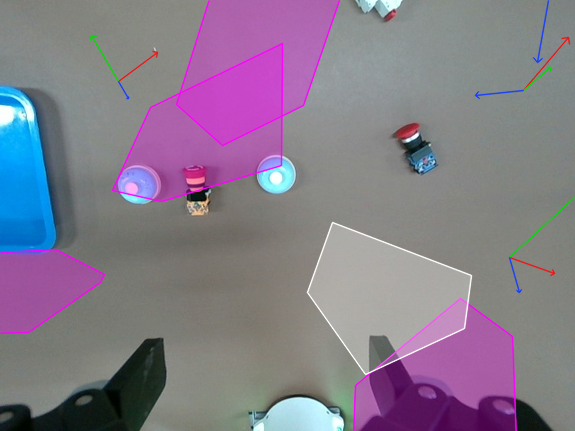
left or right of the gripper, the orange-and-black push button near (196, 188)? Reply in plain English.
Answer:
I'd say left.
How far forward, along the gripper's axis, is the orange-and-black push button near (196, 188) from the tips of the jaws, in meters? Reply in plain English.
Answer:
That'd be 0.41 m.
